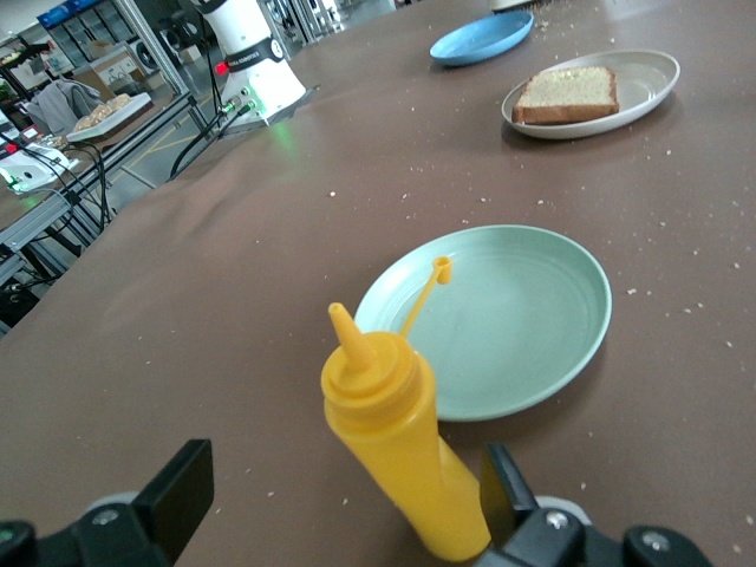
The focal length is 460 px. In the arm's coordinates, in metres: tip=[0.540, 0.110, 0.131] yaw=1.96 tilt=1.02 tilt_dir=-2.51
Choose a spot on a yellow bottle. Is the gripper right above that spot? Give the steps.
Yellow bottle: pixel (379, 384)
Spot straight below the gripper: (366, 470)
Offset right in the image ≈ 0.017 m
Offset up in the image ≈ 0.016 m
Image right, in the arm's axes = (cos(yaw), sin(yaw)) = (cos(1.96), sin(1.96)) = (-0.379, 0.925)
Image up, in the arm's axes = (-sin(yaw), cos(yaw)) = (-0.925, -0.379)
Move = offset right × image right + offset up × image up = 0.017 × (-0.379, 0.925) + 0.016 × (-0.925, -0.379) = (-0.021, 0.010) m
New position = tip + move = (0.540, 0.110) + (-0.021, 0.010) = (0.519, 0.120) m
Length of the move = √((-0.021)² + 0.010²) = 0.023 m
Lined up (within 0.02 m)? 0.023 ≥ 0.02, so no
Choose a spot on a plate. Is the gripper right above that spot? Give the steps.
Plate: pixel (517, 321)
Spot straight below the gripper: (366, 470)
Offset right in the image ≈ 0.075 m
Offset up in the image ≈ 0.164 m
Image right, in the arm's axes = (cos(yaw), sin(yaw)) = (cos(1.96), sin(1.96)) = (-0.379, 0.925)
Image up, in the arm's axes = (-sin(yaw), cos(yaw)) = (-0.925, -0.379)
Move = offset right × image right + offset up × image up = 0.075 × (-0.379, 0.925) + 0.164 × (-0.925, -0.379) = (-0.180, 0.007) m
New position = tip + move = (0.540, 0.110) + (-0.180, 0.007) = (0.360, 0.117) m
Length of the move = √((-0.180)² + 0.007²) = 0.180 m
Lined up (within 0.02 m)? 0.180 ≥ 0.02, so no
